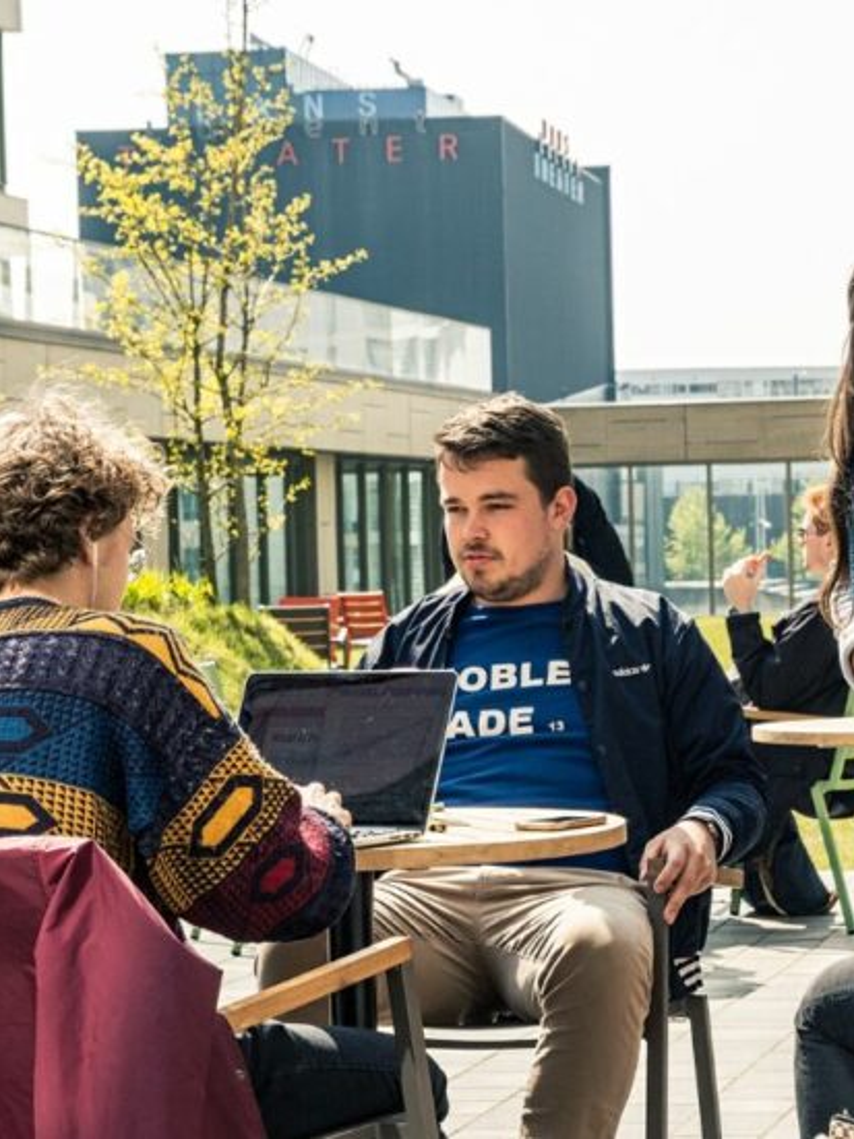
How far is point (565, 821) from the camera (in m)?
4.15
